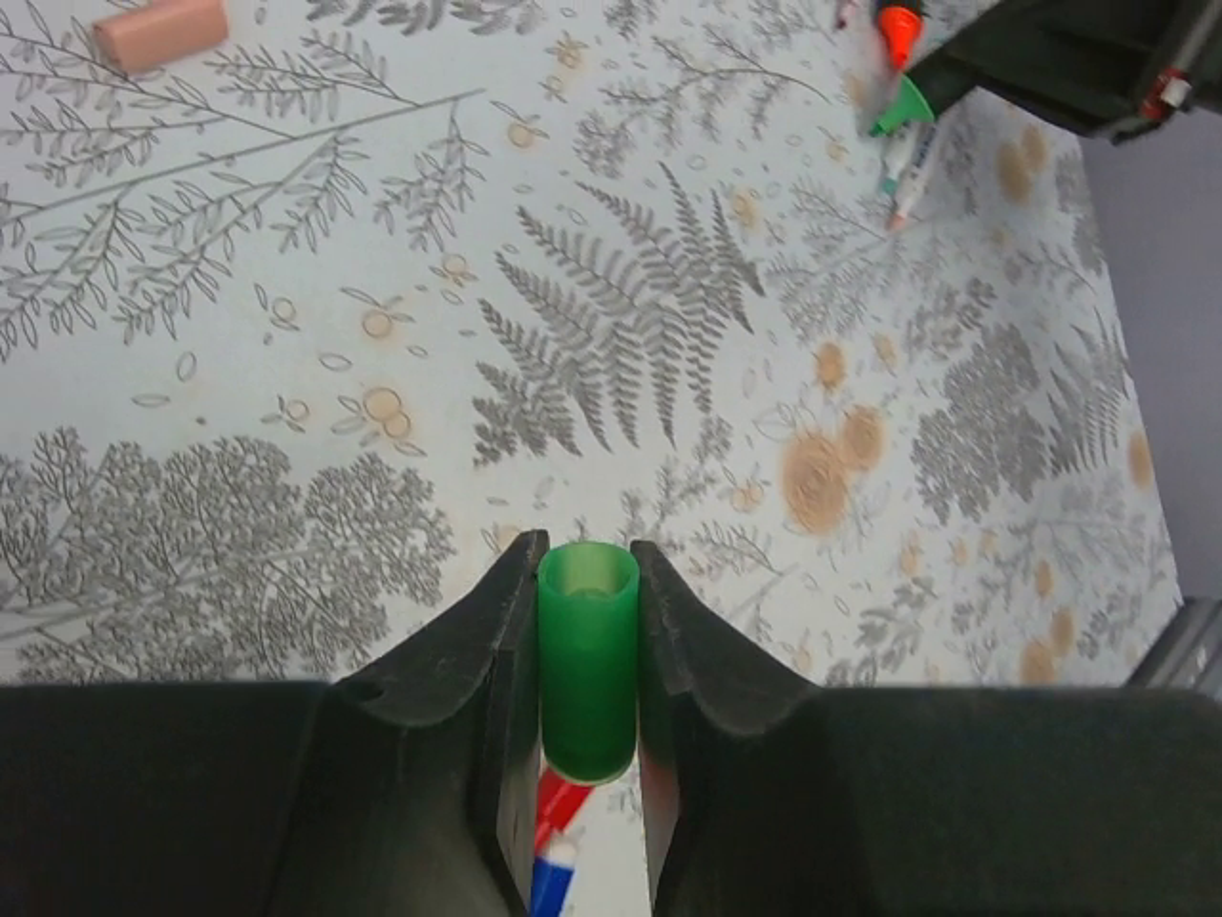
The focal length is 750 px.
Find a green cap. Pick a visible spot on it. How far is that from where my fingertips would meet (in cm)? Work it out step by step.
Where the fingertips would meet: at (589, 556), depth ≈ 14.9 cm
Green cap: at (587, 577), depth ≈ 12.0 cm
Ahead = object depth − fingertip depth = 12.0 − 14.9 = -2.9 cm
Right of the fingertips ≈ 0.0 cm
Down from the fingertips ≈ 0.0 cm
Total distance = √(ahead² + right² + down²) = √((-2.9)² + 0.0² + 0.0²) = 2.9 cm
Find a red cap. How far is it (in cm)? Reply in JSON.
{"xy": [902, 42], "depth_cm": 38.1}
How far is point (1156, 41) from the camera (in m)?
0.31
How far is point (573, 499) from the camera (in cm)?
25.9
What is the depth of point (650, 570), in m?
0.12
